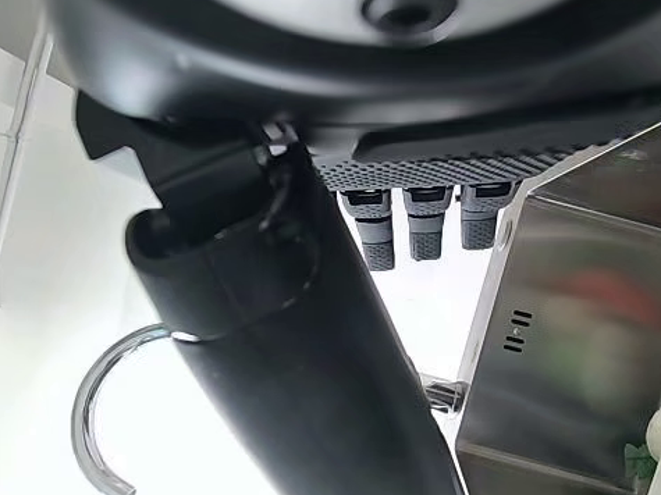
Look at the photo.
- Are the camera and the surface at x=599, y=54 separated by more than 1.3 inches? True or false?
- true
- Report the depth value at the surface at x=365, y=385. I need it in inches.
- around 2.6 inches
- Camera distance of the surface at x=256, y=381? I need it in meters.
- around 0.066 meters
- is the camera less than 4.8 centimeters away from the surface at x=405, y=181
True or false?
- false
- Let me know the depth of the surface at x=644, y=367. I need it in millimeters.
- around 414 millimeters
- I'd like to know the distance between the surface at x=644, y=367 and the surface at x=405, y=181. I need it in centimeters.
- around 47.0 centimeters
